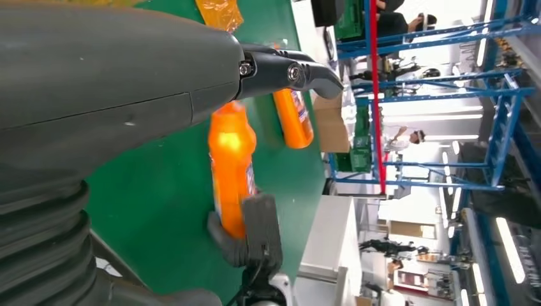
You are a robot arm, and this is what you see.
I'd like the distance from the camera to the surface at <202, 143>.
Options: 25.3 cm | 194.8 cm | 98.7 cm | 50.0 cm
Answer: 50.0 cm
